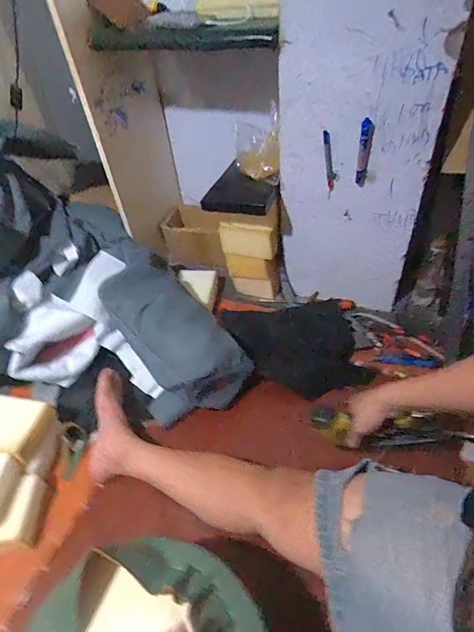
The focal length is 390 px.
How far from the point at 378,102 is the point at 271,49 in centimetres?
22.4

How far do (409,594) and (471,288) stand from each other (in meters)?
0.813

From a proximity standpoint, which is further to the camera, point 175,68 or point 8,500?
point 175,68

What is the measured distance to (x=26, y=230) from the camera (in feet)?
3.316

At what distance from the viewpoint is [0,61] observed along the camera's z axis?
1.100m

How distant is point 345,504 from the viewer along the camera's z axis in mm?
563

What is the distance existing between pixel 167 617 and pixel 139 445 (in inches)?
13.35

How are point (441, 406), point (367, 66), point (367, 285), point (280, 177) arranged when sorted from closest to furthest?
point (441, 406)
point (367, 66)
point (280, 177)
point (367, 285)

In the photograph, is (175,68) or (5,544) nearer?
(5,544)

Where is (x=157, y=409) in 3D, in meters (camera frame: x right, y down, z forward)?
(-0.181, 0.212, 0.881)

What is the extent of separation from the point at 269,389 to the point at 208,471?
0.786 ft

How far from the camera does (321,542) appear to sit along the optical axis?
0.553 meters

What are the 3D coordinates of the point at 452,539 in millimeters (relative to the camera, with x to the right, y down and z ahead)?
(270, 280, 487)

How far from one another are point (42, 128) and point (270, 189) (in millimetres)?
749

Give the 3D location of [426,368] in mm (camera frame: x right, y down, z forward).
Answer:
(446, 123, 914)

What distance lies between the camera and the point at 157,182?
4.356 ft

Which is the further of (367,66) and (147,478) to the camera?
(147,478)

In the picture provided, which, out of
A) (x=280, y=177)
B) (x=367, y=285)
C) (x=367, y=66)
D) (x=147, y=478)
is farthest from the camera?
(x=367, y=285)

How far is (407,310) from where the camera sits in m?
1.065

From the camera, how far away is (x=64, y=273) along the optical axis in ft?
3.278

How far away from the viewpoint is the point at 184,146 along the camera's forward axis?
1.150 metres

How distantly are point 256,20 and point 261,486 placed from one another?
2.776ft

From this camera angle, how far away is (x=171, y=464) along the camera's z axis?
75.5cm
